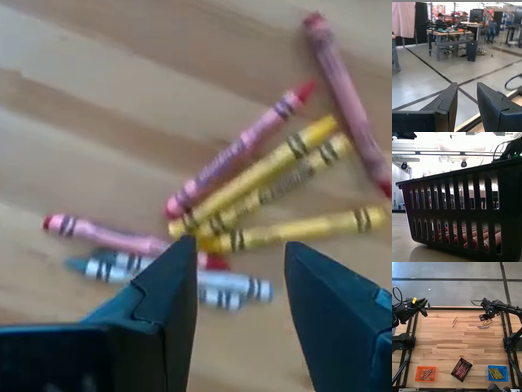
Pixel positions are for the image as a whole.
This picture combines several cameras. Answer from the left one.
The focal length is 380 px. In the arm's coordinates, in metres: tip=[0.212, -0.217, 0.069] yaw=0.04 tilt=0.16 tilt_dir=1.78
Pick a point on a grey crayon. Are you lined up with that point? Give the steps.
Grey crayon: pixel (225, 298)
Where the gripper would land: (241, 198)
Offset right in the picture ≈ -0.008 m
Offset up in the picture ≈ -0.053 m
Picture right, in the arm's axes = (cos(yaw), sin(yaw)) = (cos(0.04), sin(0.04)) = (0.999, 0.040)
Picture up, in the arm's axes = (-sin(yaw), cos(yaw)) = (-0.040, 0.999)
Move = offset right * picture right + offset up * picture up = -0.008 * (0.999, 0.040) + (-0.053) * (-0.040, 0.999) = (-0.006, -0.053) m
New position = tip + move = (0.212, -0.217) + (-0.006, -0.053) = (0.206, -0.270) m
Distance to move = sqrt((-0.006)^2 + (-0.053)^2) = 0.053 m
Lined up (within 0.02 m)? 0.053 >= 0.02, so no
